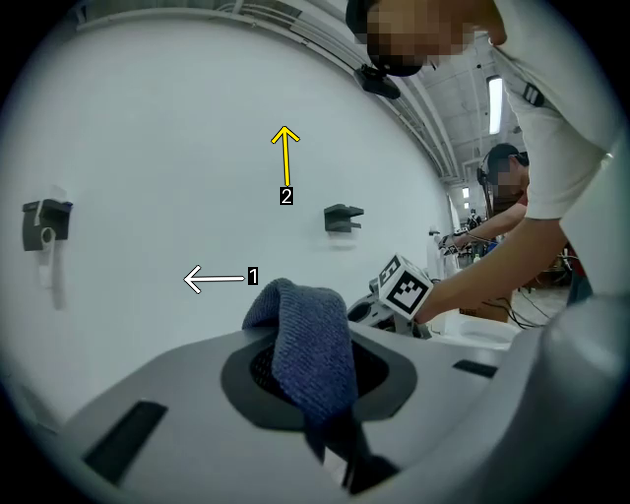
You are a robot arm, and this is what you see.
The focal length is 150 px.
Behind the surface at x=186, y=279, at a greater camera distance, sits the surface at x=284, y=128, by 7.8 inches.
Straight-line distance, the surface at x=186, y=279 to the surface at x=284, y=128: 26.8 inches.
